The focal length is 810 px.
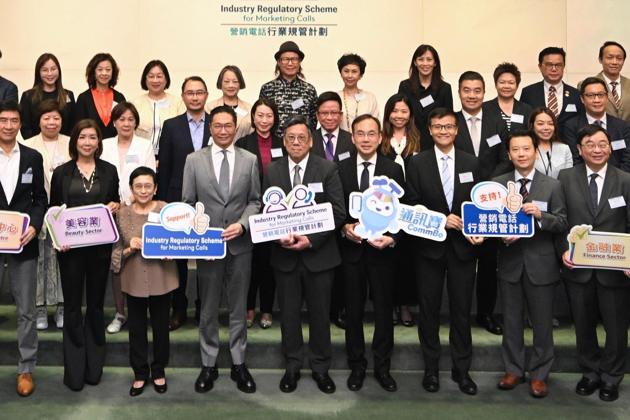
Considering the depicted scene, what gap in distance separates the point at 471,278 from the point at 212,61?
11.7 feet

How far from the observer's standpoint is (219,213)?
4.83 metres

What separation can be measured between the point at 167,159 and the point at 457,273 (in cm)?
203

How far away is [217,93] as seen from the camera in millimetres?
7266

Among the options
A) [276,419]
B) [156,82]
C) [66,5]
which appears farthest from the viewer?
[66,5]

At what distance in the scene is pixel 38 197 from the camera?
15.8ft

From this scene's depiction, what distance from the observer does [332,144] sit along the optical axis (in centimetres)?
529

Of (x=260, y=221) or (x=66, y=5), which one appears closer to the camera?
(x=260, y=221)

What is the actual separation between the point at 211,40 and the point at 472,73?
9.38 feet

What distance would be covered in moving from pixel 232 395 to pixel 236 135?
175 cm

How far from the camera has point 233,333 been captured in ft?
16.2

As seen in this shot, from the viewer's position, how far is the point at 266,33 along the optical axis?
7.32 metres

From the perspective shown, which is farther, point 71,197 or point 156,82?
point 156,82

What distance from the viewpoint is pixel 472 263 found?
4.89 m

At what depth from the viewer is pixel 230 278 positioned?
16.1 ft

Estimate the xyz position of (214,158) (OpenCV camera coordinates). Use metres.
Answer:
(-0.61, -0.32, 4.84)

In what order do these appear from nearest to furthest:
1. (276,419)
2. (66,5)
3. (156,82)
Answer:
(276,419) < (156,82) < (66,5)

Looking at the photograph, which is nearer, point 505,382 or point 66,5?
point 505,382

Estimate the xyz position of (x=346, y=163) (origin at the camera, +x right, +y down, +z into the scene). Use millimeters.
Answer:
(193, -295, 4993)

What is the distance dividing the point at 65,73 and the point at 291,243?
12.2ft

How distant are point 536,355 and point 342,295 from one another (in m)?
1.28

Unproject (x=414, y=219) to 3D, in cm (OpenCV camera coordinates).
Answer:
(57, 5, 470)

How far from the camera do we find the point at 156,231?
4.63 meters
